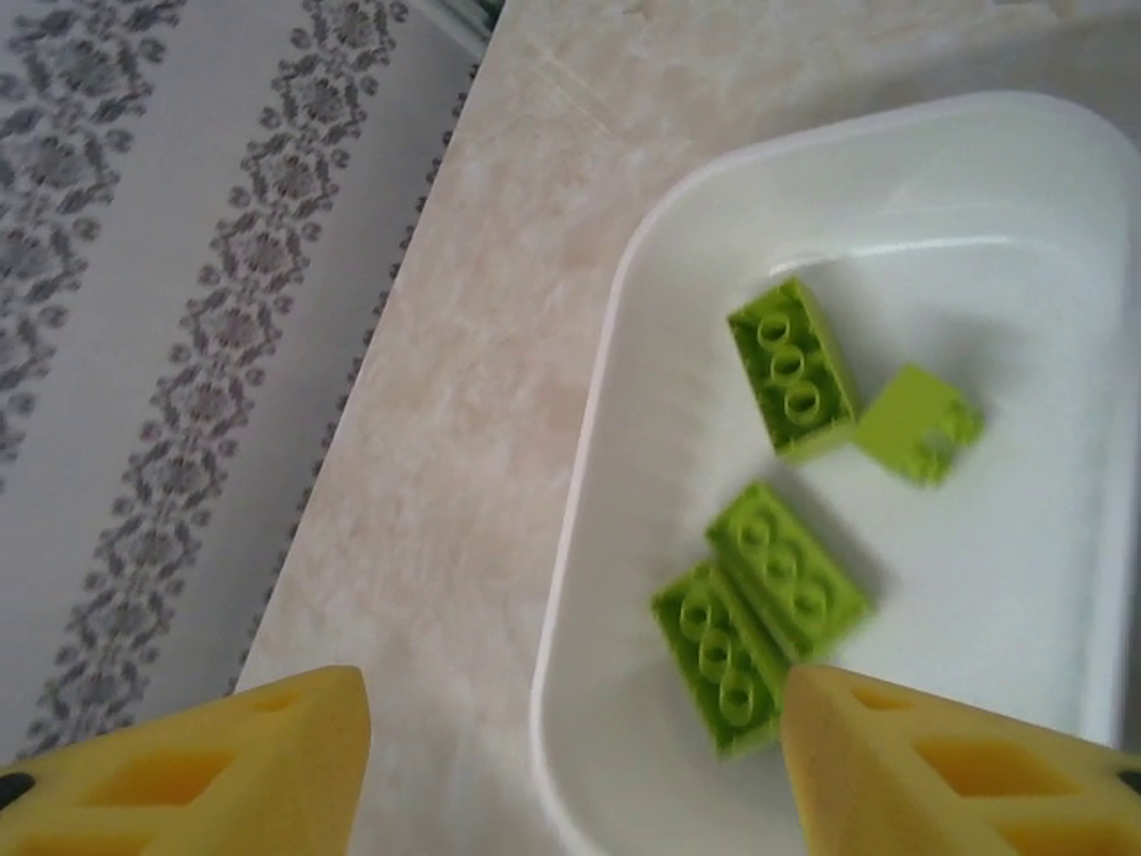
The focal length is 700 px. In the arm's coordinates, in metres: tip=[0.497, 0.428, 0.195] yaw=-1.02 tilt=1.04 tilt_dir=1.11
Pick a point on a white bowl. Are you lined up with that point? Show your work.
White bowl: pixel (999, 589)
Spot straight below the gripper: (955, 698)
Error right in the image ≈ 0.018 m
Error up in the image ≈ 0.031 m
Image right, in the arm's axes = (cos(yaw), sin(yaw)) = (cos(-1.02), sin(-1.02)) = (0.523, -0.852)
Image up, in the arm's axes = (-sin(yaw), cos(yaw)) = (0.852, 0.523)
Move = error right · image right + error up · image up = 0.018 · (0.523, -0.852) + 0.031 · (0.852, 0.523) = (0.036, 0.001) m
Target = tip + move = (0.497, 0.428) + (0.036, 0.001) = (0.533, 0.429) m
Length of the move = √(0.036² + 0.001²) = 0.036 m
Lined up (within 0.02 m)? 0.036 ≥ 0.02, so no
